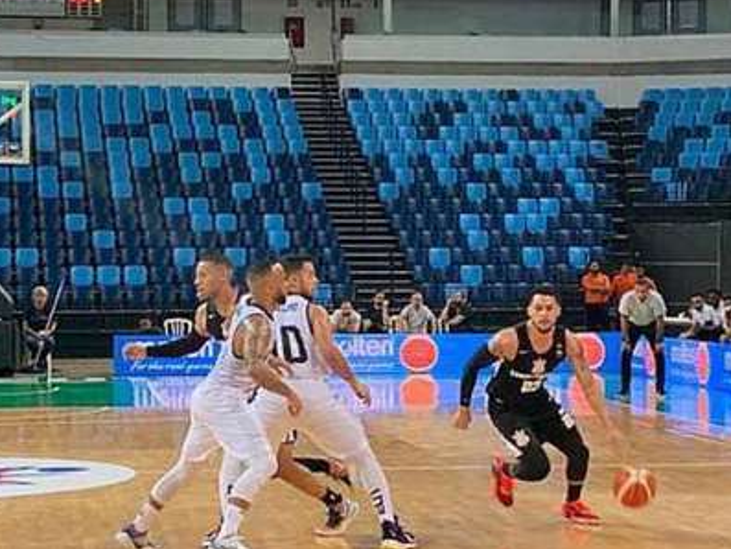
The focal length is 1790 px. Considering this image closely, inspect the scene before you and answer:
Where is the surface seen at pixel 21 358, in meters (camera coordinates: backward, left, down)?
(-27.97, 5.41, 1.32)

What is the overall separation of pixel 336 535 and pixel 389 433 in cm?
716

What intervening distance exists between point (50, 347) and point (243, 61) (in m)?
12.1

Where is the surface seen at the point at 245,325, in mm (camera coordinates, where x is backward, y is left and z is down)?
(-9818, 659, 279)

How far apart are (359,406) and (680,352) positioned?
23.9 ft

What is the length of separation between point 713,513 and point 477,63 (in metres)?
27.7

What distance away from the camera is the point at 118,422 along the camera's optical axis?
768 inches

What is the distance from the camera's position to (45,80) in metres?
37.9

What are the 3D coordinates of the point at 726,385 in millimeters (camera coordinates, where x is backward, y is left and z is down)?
(-24746, -4996, 1543)

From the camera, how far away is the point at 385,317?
2984 centimetres

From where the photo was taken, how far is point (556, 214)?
34.9 meters

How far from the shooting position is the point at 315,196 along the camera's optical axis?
34.8 meters

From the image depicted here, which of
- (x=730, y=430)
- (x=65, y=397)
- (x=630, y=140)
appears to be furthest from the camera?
(x=630, y=140)

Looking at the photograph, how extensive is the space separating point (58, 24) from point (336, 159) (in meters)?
7.13

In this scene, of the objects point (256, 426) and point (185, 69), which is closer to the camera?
point (256, 426)

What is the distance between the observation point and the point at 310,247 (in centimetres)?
3329

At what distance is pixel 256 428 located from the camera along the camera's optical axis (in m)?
10.1

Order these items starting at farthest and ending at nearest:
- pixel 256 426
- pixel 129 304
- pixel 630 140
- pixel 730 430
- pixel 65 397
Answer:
pixel 630 140 → pixel 129 304 → pixel 65 397 → pixel 730 430 → pixel 256 426

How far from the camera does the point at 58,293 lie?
30.5 m

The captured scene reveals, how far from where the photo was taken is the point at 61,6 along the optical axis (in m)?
34.3

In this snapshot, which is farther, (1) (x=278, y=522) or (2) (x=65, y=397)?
(2) (x=65, y=397)

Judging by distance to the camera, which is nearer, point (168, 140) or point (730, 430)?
point (730, 430)

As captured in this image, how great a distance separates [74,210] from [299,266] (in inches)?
934
